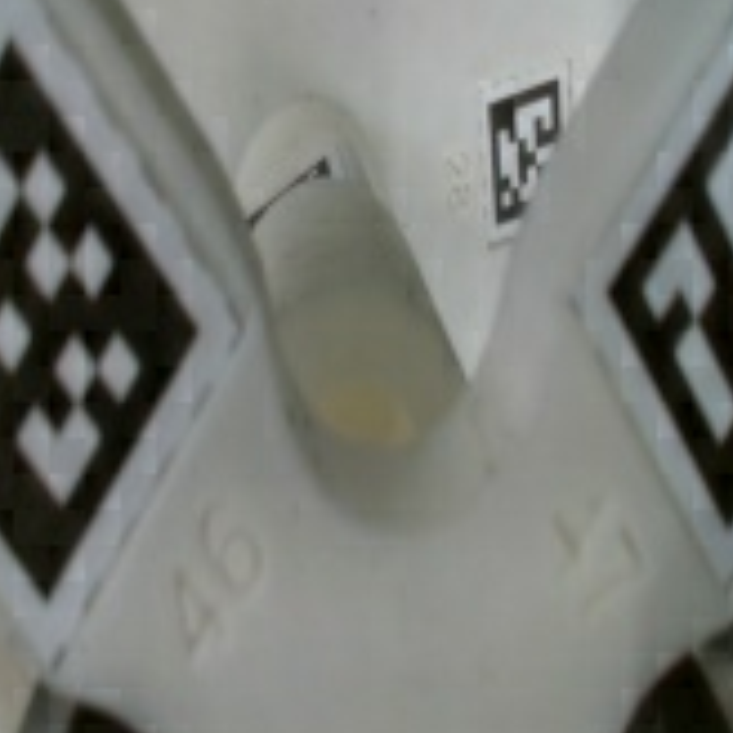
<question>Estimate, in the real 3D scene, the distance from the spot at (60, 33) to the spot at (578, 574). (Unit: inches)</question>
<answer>Approx. 2 in.</answer>
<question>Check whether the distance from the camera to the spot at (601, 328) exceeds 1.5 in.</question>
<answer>Yes.</answer>
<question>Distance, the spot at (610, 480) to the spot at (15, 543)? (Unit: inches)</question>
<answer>Approx. 2 in.</answer>
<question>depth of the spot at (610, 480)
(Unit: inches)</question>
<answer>Approx. 3 in.</answer>
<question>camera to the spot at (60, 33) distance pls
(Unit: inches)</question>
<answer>Approx. 2 in.</answer>
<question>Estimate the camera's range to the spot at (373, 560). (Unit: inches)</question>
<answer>Approx. 3 in.</answer>
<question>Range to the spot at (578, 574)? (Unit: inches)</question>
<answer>Approx. 3 in.</answer>
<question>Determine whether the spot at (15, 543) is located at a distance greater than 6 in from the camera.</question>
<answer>No.</answer>
